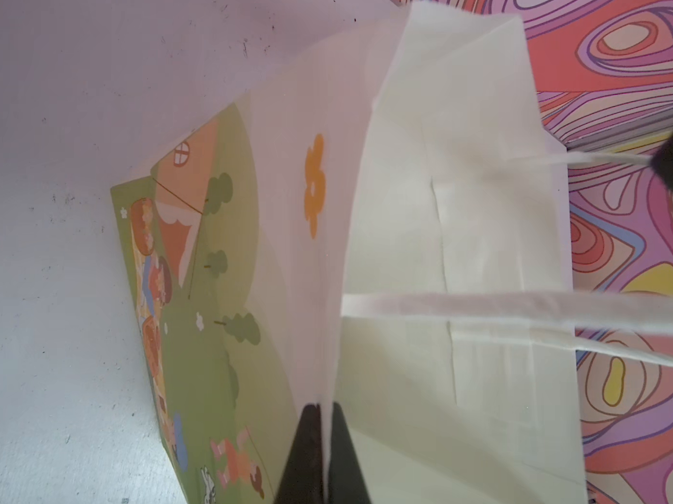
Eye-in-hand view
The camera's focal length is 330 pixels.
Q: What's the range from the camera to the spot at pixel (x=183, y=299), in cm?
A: about 16.3 cm
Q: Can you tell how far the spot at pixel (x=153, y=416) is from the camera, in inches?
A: about 10.8 in
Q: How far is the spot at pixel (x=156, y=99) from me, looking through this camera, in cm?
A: about 29.7 cm
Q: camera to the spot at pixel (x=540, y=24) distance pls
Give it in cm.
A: about 57.8 cm
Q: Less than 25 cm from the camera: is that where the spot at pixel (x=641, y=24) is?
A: no
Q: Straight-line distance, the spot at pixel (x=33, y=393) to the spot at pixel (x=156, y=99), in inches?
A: about 9.9 in
